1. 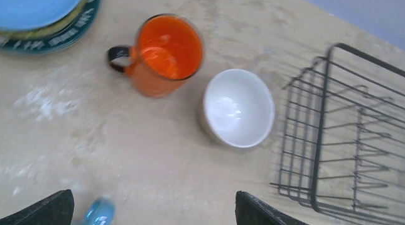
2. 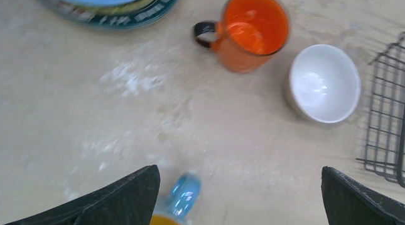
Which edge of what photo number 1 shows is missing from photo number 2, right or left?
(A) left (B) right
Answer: B
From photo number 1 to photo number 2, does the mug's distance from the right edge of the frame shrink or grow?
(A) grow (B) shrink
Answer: B
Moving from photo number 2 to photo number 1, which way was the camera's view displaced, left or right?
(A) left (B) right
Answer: B
